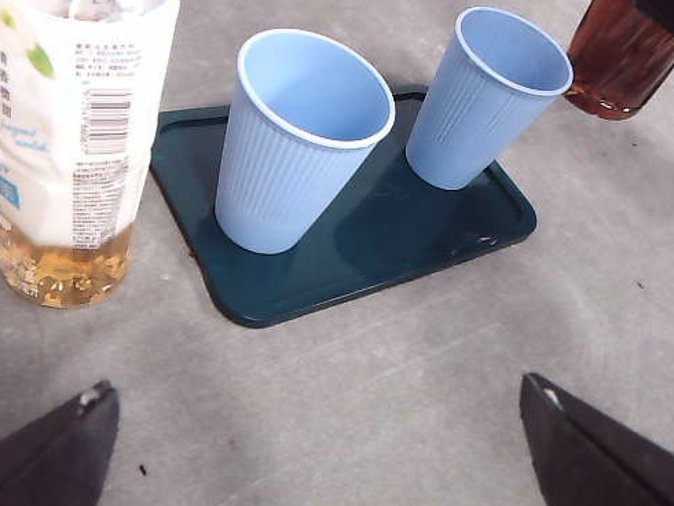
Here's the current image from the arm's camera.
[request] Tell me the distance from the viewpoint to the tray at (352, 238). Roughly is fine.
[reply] Around 16 inches.
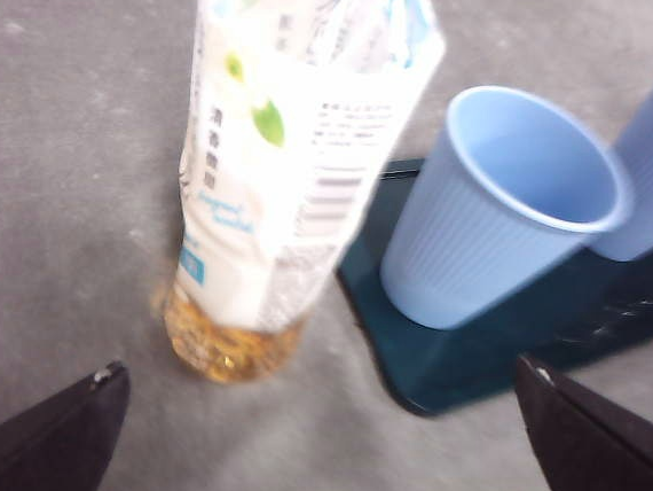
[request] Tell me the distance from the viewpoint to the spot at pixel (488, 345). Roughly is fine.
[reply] Around 11 inches.
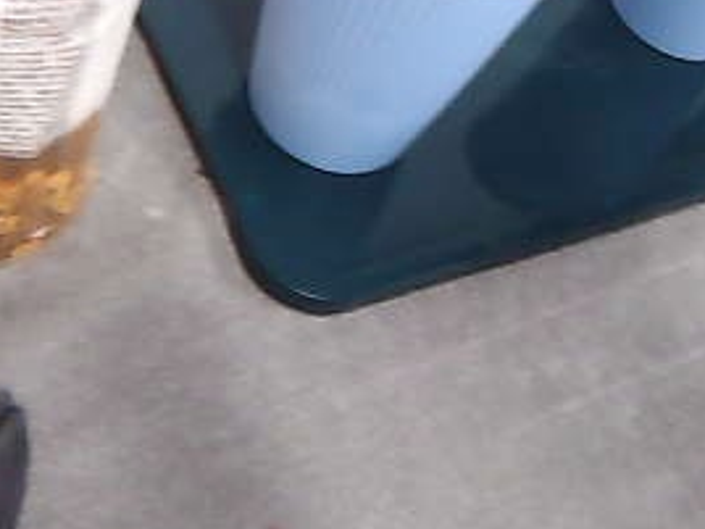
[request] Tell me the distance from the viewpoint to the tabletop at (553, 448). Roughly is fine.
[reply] Around 14 inches.
